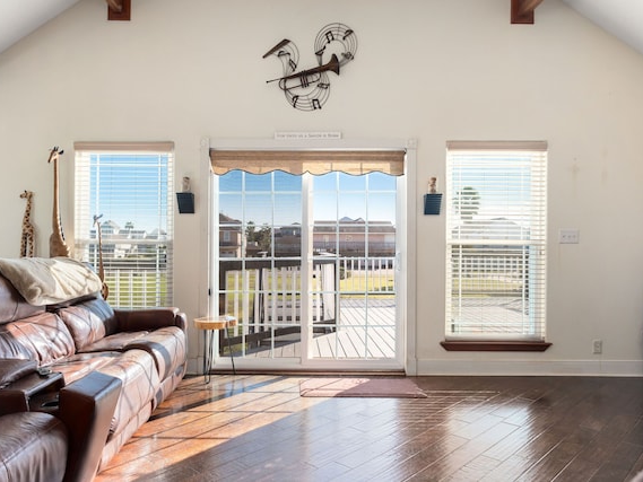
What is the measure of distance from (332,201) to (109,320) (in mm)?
2208

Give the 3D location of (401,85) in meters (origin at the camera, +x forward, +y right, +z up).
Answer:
(3.99, 0.74, 1.44)

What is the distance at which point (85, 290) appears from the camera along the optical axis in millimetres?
3247

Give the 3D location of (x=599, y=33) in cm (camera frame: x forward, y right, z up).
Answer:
(402, 256, 191)

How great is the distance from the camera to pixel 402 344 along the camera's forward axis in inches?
161

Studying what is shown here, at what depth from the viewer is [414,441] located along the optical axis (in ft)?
8.60

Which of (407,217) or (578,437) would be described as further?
(407,217)

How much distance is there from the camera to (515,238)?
13.4ft

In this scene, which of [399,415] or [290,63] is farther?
[290,63]

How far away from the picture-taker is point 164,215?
398 cm

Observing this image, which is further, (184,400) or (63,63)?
(63,63)

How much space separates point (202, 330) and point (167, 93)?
221 cm

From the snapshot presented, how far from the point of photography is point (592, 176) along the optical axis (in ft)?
13.2

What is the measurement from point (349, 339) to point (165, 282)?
183 centimetres

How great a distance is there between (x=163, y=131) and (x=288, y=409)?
2.68 meters

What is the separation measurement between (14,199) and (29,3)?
5.55 feet

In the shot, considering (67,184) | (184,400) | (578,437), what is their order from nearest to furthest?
(578,437)
(184,400)
(67,184)

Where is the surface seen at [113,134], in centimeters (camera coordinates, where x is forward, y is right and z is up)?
(391, -192, 98)

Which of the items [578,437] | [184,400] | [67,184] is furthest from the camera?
[67,184]

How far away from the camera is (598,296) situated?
13.2 feet

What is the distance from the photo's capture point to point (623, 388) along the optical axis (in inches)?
144

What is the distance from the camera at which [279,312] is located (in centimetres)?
414

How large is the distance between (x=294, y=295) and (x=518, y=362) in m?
2.15
